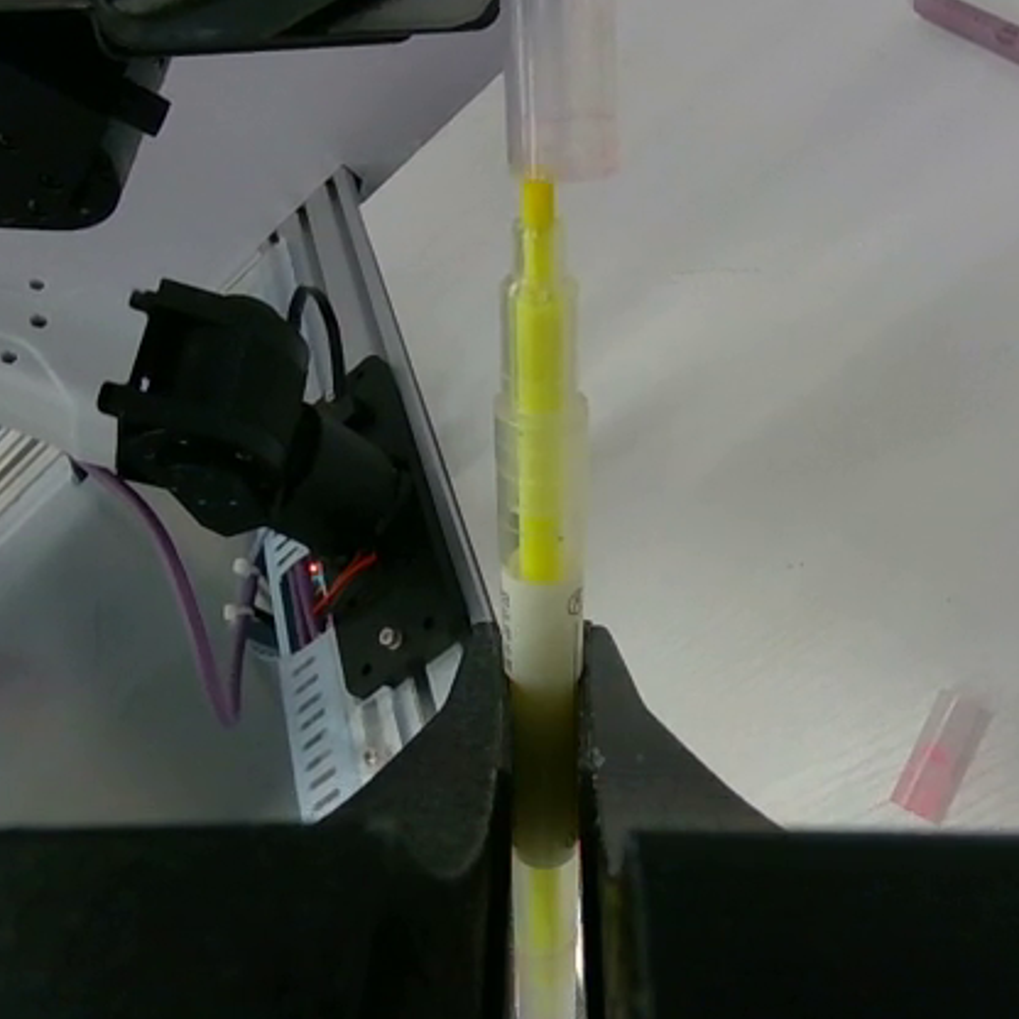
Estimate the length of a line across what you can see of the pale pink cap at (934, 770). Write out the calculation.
Actual size: about 4.1 cm
Opposite edges: (914, 814), (971, 694)
Apparent size = sqrt((971 - 914)^2 + (814 - 694)^2) = 133 px
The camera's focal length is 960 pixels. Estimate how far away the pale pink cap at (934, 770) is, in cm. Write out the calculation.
Distance = focal length * actual size / apparent size = 960 * 4.1 / 133 = 29.6 cm
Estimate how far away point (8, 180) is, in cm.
24.4
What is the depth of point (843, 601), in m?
0.334
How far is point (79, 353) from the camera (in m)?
0.377
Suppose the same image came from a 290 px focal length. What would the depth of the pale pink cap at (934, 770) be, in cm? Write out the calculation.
Distance = focal length * actual size / apparent size = 290 * 4.1 / 133 = 8.9 cm
